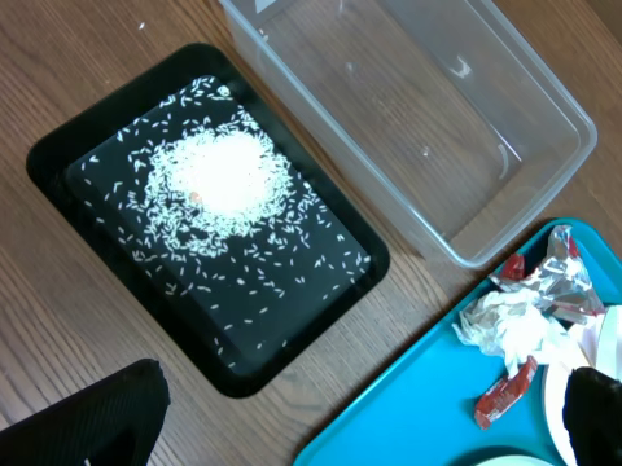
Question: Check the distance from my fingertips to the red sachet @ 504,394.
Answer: About 14.2 in

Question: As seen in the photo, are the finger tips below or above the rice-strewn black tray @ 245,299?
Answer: Below

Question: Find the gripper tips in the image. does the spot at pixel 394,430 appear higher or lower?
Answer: Lower

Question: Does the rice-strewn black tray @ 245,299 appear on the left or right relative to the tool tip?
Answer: Left

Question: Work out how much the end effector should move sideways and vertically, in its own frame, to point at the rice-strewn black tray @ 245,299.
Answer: Left: 4.4 in and down: 6.0 in

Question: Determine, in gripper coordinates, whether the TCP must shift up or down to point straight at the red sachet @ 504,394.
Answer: Down

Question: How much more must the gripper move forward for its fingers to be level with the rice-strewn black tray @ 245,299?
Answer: About 9.8 in

